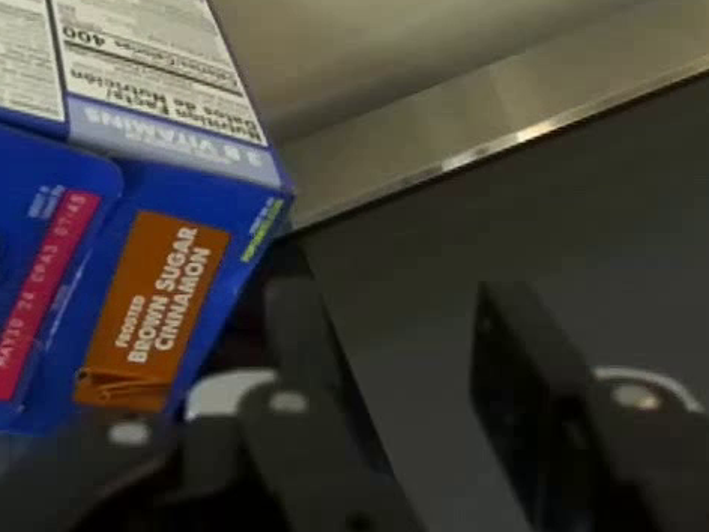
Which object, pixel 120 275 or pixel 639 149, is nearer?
pixel 120 275

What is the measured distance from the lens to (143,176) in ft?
0.763

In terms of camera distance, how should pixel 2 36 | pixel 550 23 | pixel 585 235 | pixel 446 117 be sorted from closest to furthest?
1. pixel 2 36
2. pixel 585 235
3. pixel 446 117
4. pixel 550 23

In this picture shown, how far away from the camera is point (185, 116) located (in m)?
0.251

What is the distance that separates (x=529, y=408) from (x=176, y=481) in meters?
0.054

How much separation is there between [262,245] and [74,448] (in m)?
0.143

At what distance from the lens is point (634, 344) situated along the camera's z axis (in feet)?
0.936

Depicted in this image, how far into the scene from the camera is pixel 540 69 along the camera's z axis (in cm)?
39.6

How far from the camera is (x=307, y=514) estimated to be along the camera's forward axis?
10.0cm

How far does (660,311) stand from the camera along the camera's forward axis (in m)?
0.292

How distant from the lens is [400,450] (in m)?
0.280

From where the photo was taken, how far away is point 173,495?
0.117 m

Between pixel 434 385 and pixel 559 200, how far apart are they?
0.256 feet

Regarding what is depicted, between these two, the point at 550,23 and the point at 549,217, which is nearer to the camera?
the point at 549,217

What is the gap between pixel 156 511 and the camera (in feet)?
0.378

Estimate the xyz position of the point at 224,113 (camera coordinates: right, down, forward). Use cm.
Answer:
(-3.1, -3.7, 26.2)

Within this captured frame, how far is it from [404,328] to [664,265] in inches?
2.75

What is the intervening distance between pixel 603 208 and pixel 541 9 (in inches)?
4.65

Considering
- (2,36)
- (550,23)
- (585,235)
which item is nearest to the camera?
(2,36)

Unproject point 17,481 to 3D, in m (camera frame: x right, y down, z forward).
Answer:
(-0.034, 0.022, 0.108)

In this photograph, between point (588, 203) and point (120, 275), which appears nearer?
point (120, 275)

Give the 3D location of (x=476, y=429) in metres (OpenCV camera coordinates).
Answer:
(0.029, 0.040, 0.280)

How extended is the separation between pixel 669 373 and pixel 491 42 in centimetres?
18.1
